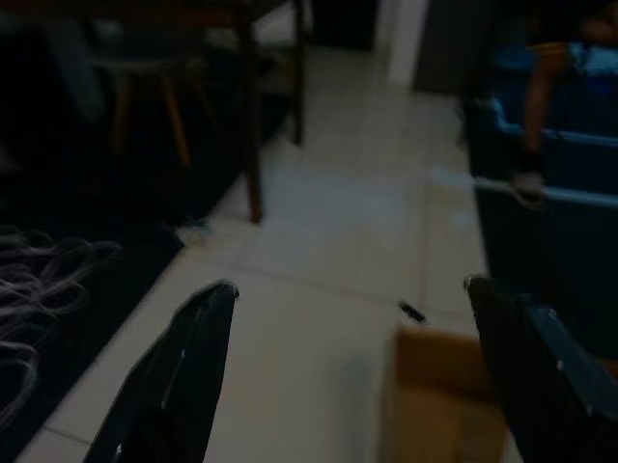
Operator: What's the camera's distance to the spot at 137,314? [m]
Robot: 1.001 meters.
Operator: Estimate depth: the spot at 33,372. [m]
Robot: 0.877 meters.
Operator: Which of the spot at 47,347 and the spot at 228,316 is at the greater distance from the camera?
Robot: The spot at 47,347.
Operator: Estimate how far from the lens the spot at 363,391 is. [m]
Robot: 0.879 meters.
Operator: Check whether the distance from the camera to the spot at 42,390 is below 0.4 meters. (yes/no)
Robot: No.
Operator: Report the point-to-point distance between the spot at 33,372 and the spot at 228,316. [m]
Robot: 1.021 meters.
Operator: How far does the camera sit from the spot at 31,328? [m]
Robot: 0.956 meters.
